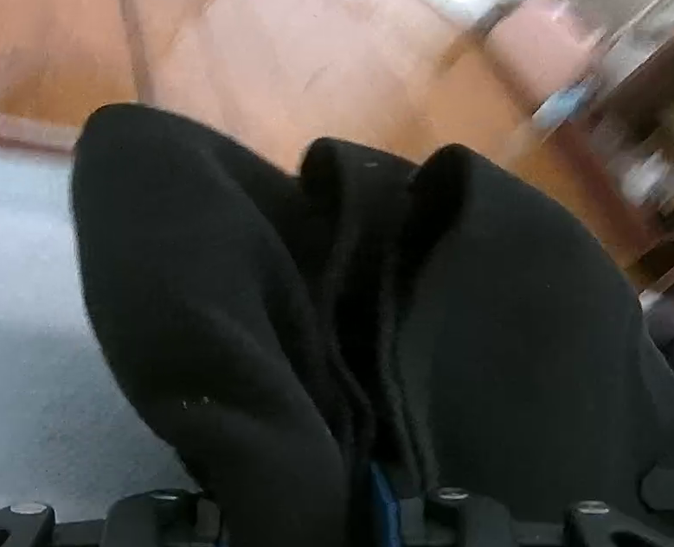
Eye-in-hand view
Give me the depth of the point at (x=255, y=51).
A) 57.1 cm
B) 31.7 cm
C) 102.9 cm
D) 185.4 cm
A
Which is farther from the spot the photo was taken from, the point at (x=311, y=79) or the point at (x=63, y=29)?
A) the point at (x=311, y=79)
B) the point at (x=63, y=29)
A
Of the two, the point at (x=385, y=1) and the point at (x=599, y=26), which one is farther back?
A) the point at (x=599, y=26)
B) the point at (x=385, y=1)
A
